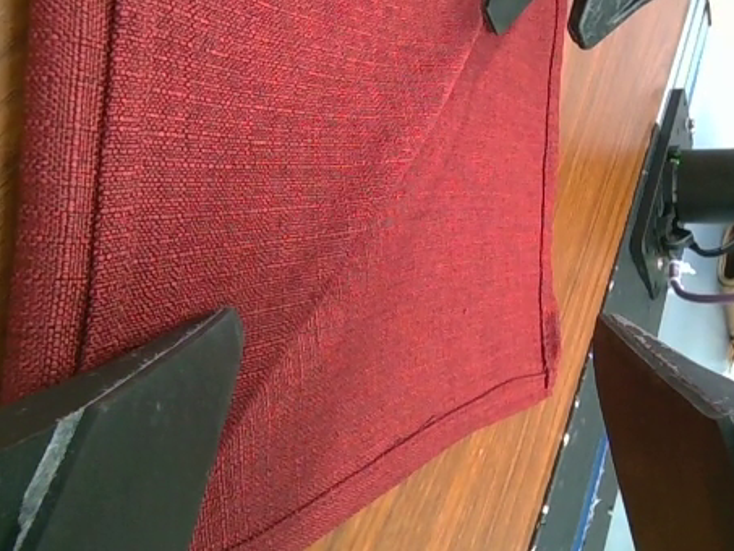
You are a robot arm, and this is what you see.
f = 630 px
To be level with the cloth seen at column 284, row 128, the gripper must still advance 4.8 cm.
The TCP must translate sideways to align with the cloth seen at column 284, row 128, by 3.4 cm left.
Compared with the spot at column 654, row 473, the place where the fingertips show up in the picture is higher.
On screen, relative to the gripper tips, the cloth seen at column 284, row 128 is higher.
